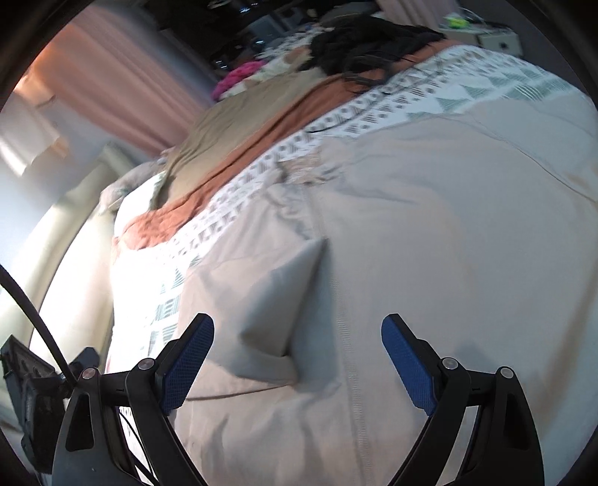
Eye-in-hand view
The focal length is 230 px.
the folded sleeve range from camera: 25 centimeters
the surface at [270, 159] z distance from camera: 56 centimeters
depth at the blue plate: blue plate not visible
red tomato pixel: not in view
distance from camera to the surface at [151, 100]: 100 centimeters
